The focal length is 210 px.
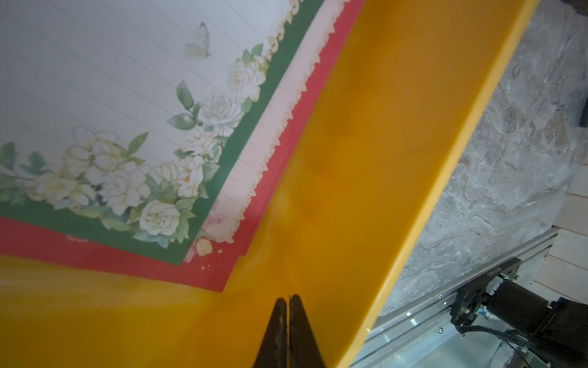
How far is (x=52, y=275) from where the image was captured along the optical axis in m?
0.085

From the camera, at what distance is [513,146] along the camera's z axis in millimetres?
241

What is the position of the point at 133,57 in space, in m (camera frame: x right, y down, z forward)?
(-0.058, -0.046, 0.077)

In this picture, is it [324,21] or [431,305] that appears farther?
[431,305]

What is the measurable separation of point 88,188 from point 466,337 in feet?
1.967

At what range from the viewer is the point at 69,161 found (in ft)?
0.256

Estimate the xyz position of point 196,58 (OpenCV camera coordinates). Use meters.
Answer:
(-0.038, -0.050, 0.084)

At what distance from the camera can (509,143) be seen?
23.4 centimetres

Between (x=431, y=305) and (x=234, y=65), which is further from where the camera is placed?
(x=431, y=305)

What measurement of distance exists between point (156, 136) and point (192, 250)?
5.5cm

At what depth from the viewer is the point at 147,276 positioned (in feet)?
0.337

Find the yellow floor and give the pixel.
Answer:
(382, 159)

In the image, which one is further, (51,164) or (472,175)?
(472,175)

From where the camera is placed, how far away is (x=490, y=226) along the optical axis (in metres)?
0.288

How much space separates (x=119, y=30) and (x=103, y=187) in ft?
0.183

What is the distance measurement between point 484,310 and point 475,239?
0.168m

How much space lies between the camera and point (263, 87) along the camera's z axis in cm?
9.9

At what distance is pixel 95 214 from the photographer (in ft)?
0.281
